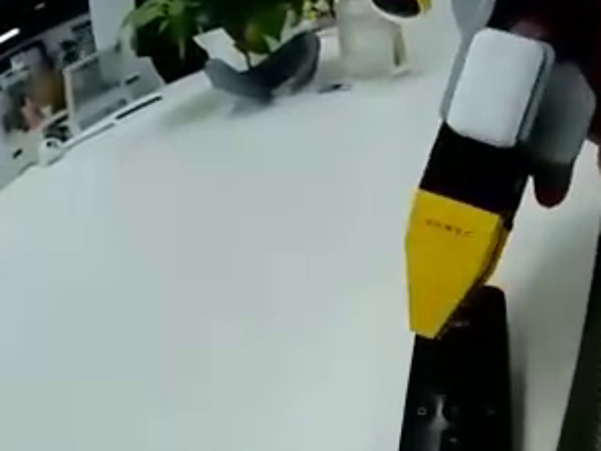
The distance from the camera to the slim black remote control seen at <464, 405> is 10.9 cm.
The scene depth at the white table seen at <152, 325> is 24.1 cm.
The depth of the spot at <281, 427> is 15.8 cm.
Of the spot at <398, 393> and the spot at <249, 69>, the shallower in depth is the spot at <398, 393>.
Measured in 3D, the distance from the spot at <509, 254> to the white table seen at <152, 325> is 20.9 cm.
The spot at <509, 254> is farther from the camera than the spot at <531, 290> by 3.1 cm.
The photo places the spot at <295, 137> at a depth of 44.1 cm.
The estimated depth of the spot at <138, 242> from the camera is 33.7 cm.
